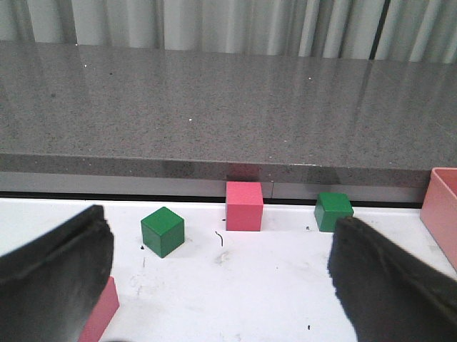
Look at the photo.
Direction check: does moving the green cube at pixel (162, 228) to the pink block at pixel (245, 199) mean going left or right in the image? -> right
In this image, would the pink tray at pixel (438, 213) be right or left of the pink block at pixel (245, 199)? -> right
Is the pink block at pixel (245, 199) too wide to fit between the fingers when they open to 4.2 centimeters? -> yes
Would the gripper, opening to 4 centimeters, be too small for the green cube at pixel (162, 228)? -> yes
